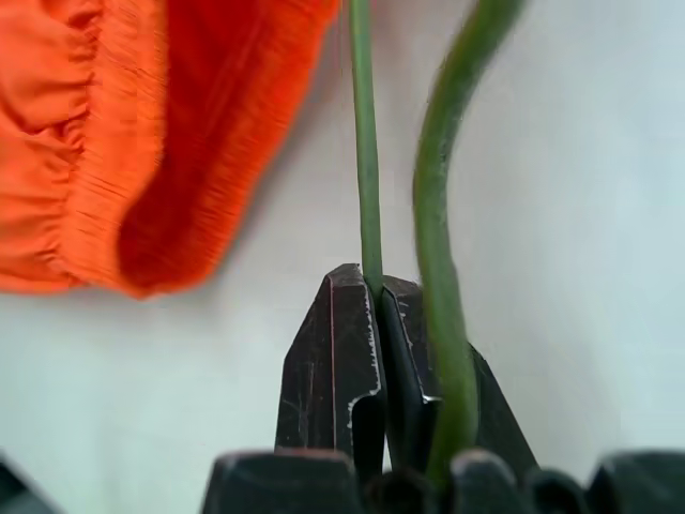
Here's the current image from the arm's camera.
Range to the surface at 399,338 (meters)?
About 0.066 m.
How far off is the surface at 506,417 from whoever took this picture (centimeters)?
It's 5.9 cm away.
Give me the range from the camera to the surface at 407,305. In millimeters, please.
Maybe 71 mm.
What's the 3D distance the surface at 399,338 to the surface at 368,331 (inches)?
roughly 0.2 in
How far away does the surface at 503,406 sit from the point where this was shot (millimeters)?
It's about 60 mm away.
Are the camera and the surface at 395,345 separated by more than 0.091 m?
no
